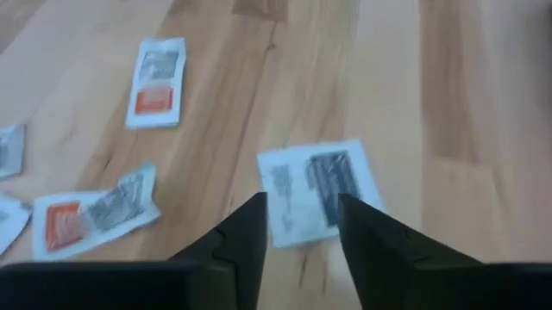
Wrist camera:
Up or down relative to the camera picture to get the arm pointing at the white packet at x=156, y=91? up
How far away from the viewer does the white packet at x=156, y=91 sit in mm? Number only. 165
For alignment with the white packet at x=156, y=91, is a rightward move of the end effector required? no
